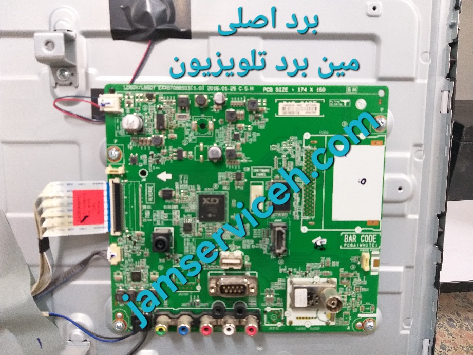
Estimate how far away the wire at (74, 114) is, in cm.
22.0
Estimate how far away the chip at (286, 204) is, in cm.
22.5
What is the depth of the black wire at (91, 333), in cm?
23.8
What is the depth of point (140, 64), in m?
0.220
